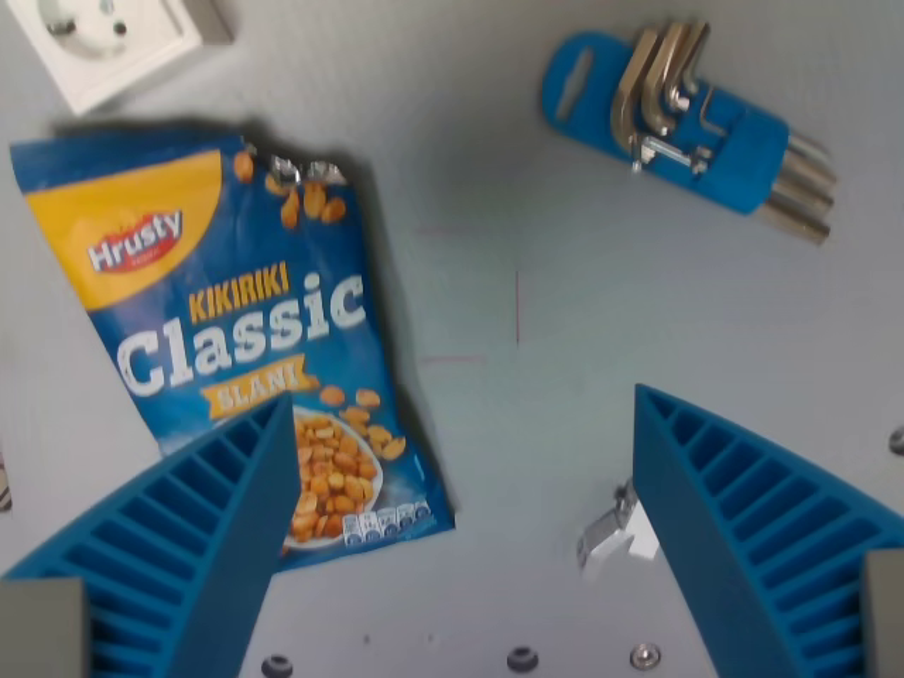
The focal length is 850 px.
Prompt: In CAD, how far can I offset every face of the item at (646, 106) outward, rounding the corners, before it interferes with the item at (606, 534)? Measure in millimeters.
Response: 148

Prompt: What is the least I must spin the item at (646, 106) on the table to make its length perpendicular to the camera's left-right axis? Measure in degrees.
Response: 65

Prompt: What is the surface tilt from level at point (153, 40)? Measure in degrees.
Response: 17

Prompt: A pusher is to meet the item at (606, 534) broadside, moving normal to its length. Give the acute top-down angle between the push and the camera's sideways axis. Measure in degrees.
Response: 36

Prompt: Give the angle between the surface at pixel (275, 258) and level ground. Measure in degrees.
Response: 9

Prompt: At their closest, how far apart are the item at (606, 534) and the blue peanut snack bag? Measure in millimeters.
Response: 71

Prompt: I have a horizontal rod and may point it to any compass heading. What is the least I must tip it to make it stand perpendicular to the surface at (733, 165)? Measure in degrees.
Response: 77

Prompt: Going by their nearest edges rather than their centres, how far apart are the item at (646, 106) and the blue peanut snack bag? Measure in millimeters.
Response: 92

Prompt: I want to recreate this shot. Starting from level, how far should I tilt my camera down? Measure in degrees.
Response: 71

